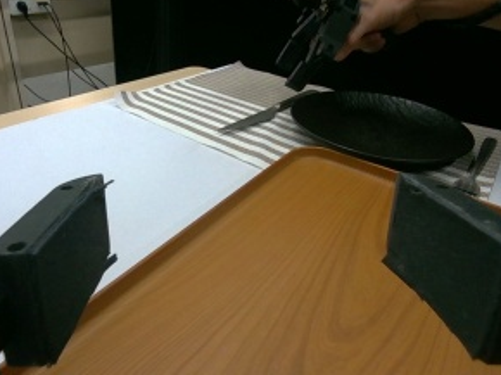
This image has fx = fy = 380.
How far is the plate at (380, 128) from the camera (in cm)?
43.0
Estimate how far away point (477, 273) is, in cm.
6.7
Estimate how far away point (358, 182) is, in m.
0.368
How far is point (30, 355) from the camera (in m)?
0.069
